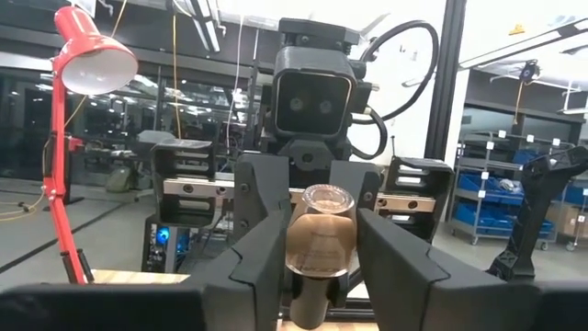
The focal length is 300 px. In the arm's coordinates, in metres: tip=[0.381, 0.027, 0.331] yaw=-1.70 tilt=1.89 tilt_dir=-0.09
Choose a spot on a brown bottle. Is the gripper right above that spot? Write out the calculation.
Brown bottle: at (322, 233)
Where the gripper would land: (315, 281)
Gap right in the picture ≈ -0.001 m
Gap up in the picture ≈ -0.011 m, ignoring height (the point only appears above the landing spot because of the viewpoint)
Picture right, in the arm's axes = (cos(yaw), sin(yaw)) = (cos(-1.70), sin(-1.70)) = (-0.129, -0.992)
Picture up, in the arm's axes = (-sin(yaw), cos(yaw)) = (0.992, -0.129)
Move = gap right × picture right + gap up × picture up = -0.001 × (-0.129, -0.992) + (-0.011) × (0.992, -0.129) = (-0.011, 0.002) m
Goal = tip + move = (0.381, 0.027) + (-0.011, 0.002) = (0.370, 0.029) m
Length of the move = √((-0.011)² + 0.002²) = 0.011 m
Lined up (within 0.02 m)? 0.011 < 0.02, so yes
